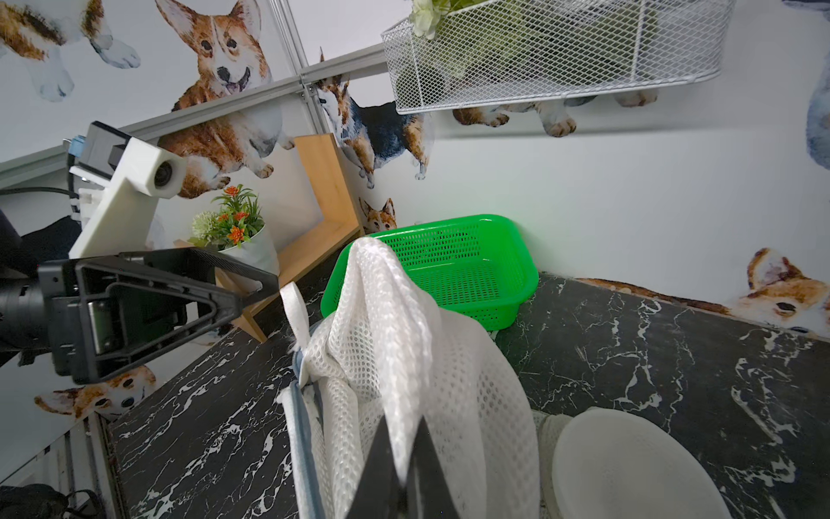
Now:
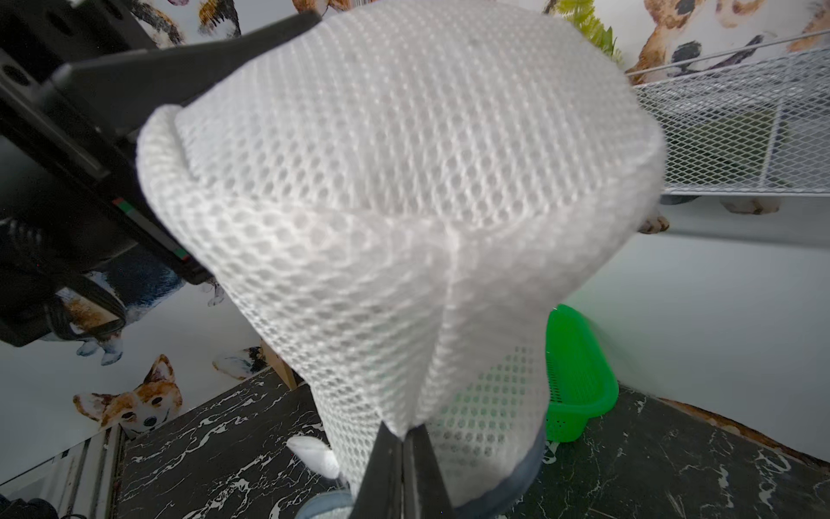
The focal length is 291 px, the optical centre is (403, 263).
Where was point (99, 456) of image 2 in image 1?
[84, 443]
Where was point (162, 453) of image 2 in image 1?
[149, 424]
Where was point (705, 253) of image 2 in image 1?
[603, 148]
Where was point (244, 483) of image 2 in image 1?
[235, 427]
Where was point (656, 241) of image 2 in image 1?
[564, 143]
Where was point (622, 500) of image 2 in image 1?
[543, 360]
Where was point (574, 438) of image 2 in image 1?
[509, 324]
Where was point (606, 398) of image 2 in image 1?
[529, 286]
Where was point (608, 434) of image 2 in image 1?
[535, 315]
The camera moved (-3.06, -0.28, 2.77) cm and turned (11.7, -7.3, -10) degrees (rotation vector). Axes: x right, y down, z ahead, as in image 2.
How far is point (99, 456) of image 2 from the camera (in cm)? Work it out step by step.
In image 1: (84, 443)
Lens distortion: small, but non-square pixels can throw off triangulation
Estimated depth ≈ 51.4 cm
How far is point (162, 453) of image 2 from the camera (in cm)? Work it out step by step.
In image 1: (149, 424)
Lens distortion: small, but non-square pixels can throw off triangulation
Estimated depth ≈ 50.4 cm
